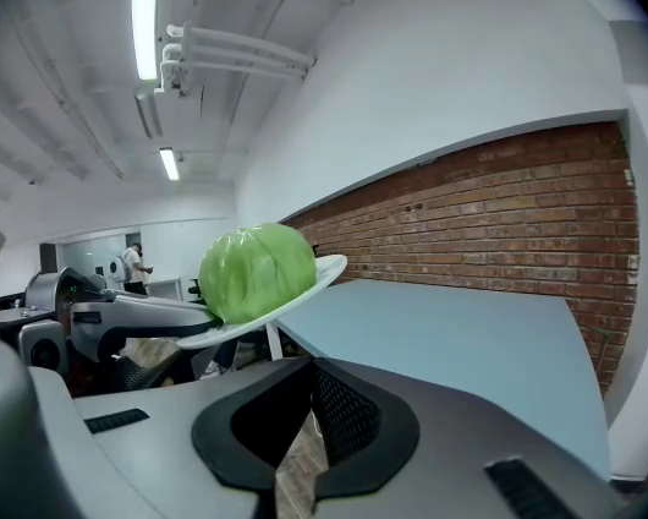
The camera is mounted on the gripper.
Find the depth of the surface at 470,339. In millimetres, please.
about 387 mm
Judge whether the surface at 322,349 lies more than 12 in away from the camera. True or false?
true
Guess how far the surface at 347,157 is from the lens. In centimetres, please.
about 115.6 cm
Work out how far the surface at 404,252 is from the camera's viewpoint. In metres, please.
about 1.067 m
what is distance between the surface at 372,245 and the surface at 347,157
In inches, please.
about 24.5 in
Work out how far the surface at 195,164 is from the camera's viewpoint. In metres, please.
about 3.059 m
